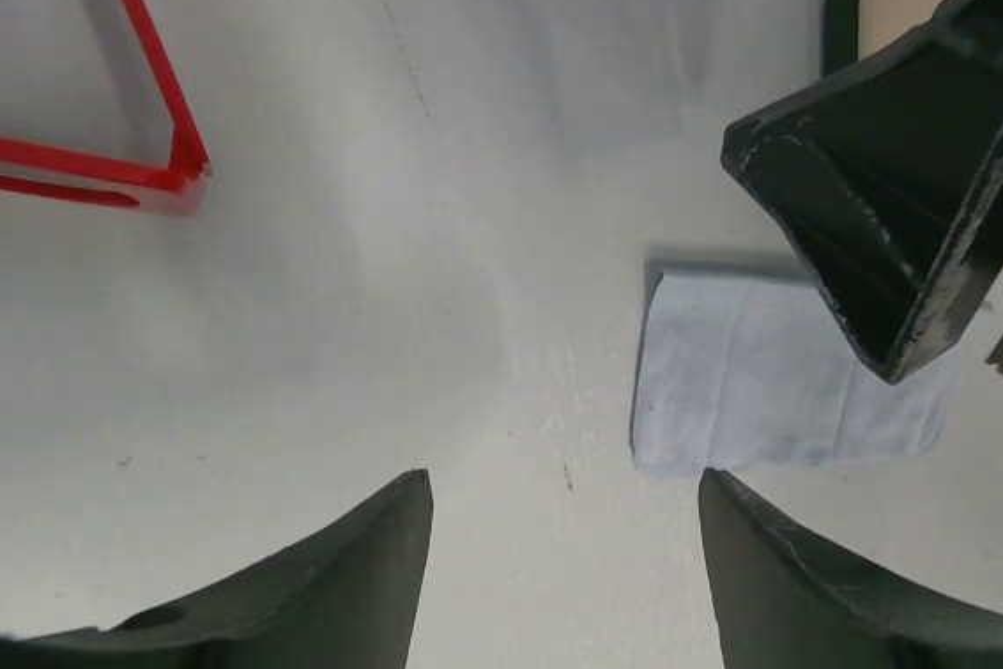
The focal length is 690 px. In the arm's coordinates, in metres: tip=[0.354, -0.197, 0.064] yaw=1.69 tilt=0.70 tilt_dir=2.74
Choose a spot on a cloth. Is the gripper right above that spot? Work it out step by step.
Cloth: at (750, 376)
Going straight down, the gripper lands at: (495, 409)
Offset right in the picture ≈ 0.087 m
Offset up in the picture ≈ 0.000 m
Picture right, in the arm's axes = (cos(yaw), sin(yaw)) = (cos(1.69), sin(1.69)) = (-0.119, 0.993)
Picture up, in the arm's axes = (-sin(yaw), cos(yaw)) = (-0.993, -0.119)
Move = offset right × picture right + offset up × picture up = 0.087 × (-0.119, 0.993) + 0.000 × (-0.993, -0.119) = (-0.010, 0.086) m
Target = tip + move = (0.354, -0.197) + (-0.010, 0.086) = (0.344, -0.111) m
Distance to move = √((-0.010)² + 0.086²) = 0.087 m
Lined up (within 0.02 m)? 0.087 ≥ 0.02, so no
